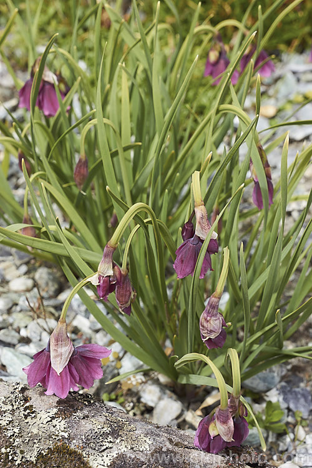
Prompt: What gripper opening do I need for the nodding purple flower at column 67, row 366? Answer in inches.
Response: around 1.4 inches

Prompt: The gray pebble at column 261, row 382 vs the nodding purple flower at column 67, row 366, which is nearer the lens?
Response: the nodding purple flower

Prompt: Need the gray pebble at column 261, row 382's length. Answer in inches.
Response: around 0.9 inches

